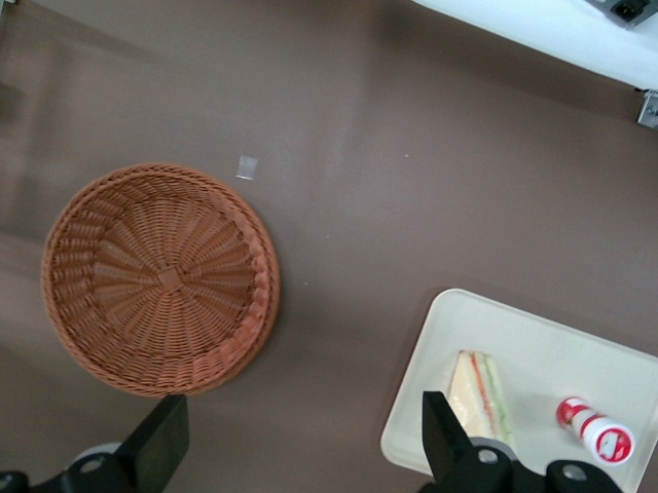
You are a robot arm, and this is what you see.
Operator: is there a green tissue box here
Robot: nope
Operator: Point to any tray. If it isn't there, say absent.
Robot: (535, 350)
Operator: Pixel (240, 449) — depth? Answer in a sentence.
Robot: The z-distance from the camera to pixel (240, 449) is 56.5 centimetres.
